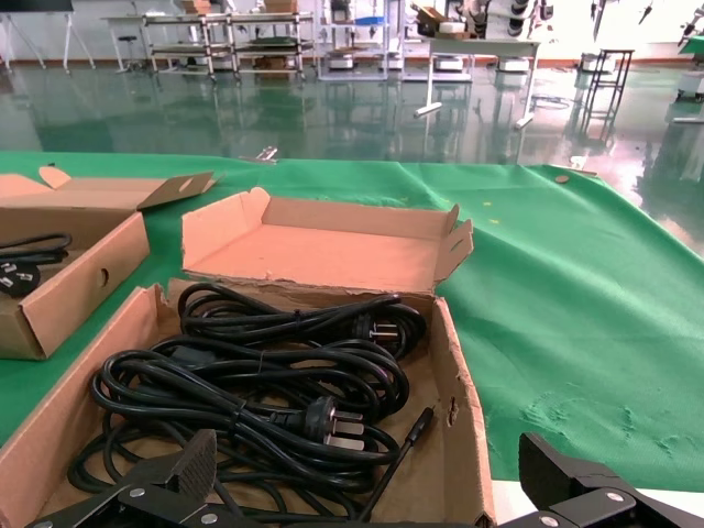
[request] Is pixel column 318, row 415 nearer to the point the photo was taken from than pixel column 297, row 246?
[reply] Yes
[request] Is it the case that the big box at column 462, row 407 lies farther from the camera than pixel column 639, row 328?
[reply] No
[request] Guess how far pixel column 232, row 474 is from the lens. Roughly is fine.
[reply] 251 mm
